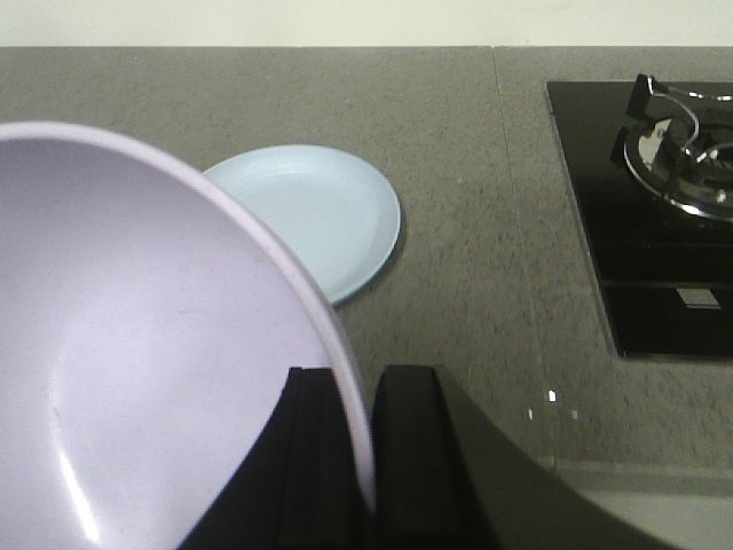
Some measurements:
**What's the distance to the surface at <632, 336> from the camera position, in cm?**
45.2

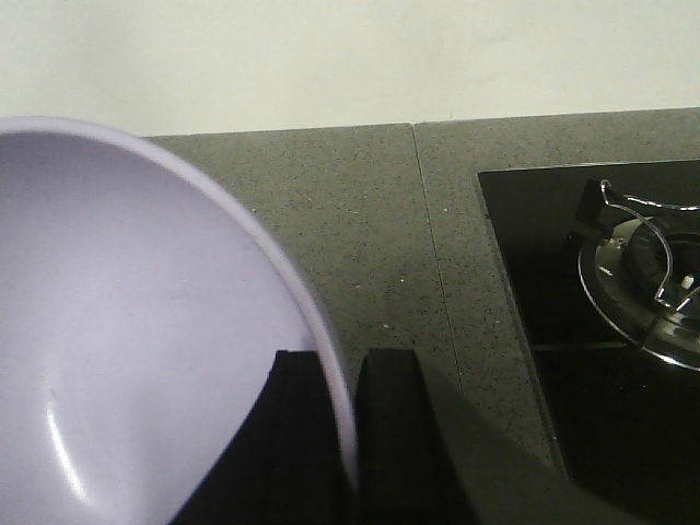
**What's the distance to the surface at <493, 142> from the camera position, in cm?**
63.1

